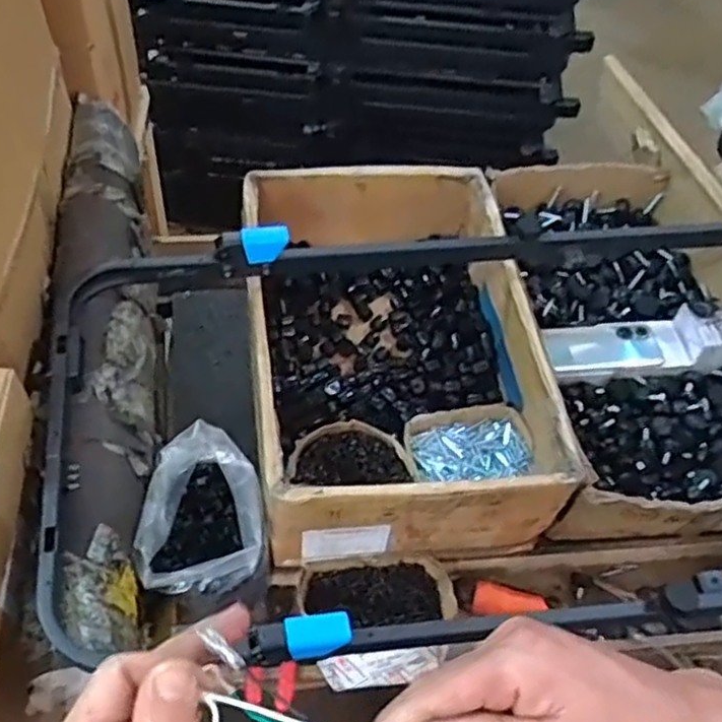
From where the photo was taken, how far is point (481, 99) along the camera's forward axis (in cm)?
182.4

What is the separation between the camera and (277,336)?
1.088 metres

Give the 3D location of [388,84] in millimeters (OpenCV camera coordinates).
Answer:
(56, -615, 1795)

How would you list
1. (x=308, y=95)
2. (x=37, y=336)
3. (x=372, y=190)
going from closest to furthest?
(x=37, y=336) < (x=372, y=190) < (x=308, y=95)

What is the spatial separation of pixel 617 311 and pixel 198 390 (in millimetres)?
630

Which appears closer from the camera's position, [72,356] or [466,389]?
[72,356]

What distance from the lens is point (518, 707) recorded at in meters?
0.335

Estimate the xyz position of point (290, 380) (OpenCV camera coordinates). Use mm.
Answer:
(-99, 30, 1032)

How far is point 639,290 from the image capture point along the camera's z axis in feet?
3.921

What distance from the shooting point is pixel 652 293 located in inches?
46.79

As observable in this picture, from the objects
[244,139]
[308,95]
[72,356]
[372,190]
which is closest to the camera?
[72,356]

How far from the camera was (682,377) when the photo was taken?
3.540ft

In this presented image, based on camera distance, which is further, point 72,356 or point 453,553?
point 453,553

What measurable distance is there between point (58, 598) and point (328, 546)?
314 mm

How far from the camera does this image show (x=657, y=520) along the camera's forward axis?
2.878ft

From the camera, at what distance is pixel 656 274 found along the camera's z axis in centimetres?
123.7

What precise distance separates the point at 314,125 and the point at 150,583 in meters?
1.357

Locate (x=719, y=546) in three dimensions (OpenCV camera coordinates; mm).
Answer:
(468, 248, 990)

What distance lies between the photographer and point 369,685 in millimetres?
791

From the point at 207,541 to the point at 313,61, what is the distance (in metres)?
1.258

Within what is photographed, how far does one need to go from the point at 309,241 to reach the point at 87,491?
55.9 cm

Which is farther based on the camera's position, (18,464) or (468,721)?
(18,464)

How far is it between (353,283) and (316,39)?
2.614 feet
